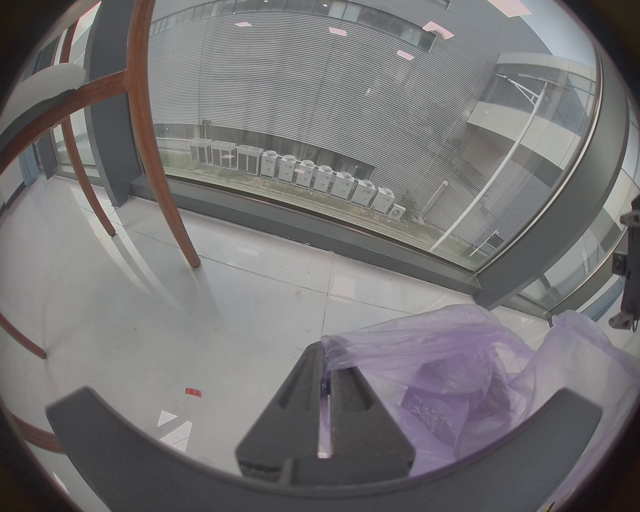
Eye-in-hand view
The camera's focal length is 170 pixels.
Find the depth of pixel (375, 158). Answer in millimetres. 375 millimetres
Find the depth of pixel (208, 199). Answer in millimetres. 432 millimetres
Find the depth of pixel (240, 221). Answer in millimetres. 459 millimetres
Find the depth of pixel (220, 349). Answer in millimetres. 270 millimetres
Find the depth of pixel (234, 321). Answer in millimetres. 312 millimetres
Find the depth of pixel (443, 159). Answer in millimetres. 338 millimetres
